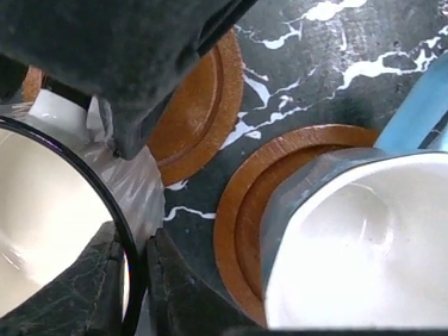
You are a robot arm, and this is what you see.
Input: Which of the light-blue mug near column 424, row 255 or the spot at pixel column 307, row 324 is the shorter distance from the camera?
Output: the spot at pixel column 307, row 324
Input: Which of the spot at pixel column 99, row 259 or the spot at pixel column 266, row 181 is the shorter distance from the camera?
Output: the spot at pixel column 99, row 259
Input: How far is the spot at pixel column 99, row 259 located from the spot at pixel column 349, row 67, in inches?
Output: approximately 7.2 in
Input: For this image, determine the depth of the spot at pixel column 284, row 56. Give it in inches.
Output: approximately 10.1 in
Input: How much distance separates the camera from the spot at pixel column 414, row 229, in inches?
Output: approximately 9.0 in
